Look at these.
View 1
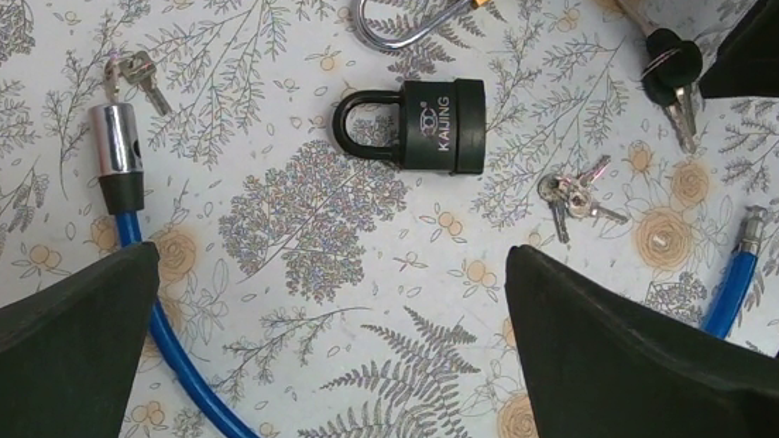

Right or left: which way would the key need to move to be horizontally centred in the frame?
right
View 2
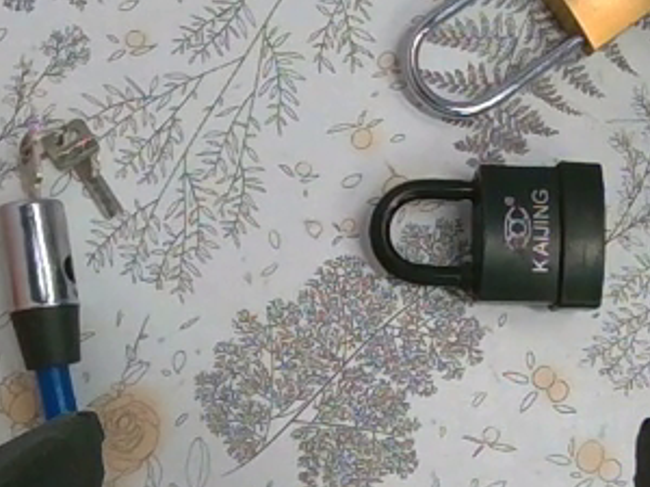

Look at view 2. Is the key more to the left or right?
left
